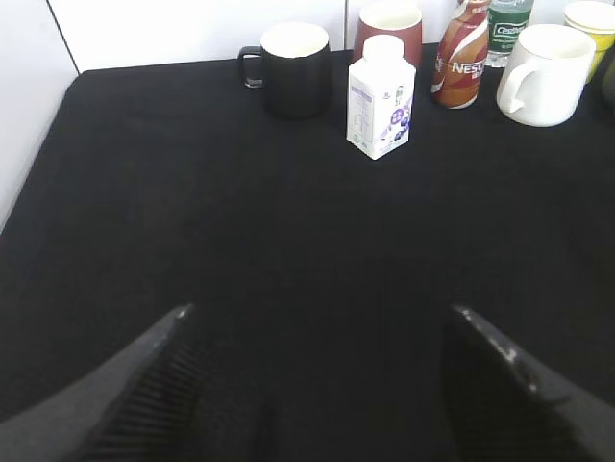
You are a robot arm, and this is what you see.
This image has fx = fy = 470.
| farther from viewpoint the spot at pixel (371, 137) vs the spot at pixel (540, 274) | The spot at pixel (371, 137). |
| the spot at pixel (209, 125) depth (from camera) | 57.2 cm. |
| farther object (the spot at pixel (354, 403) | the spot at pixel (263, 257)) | The spot at pixel (263, 257). |
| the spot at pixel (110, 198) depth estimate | 49.1 cm. |
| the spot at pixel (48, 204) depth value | 49.0 cm. |
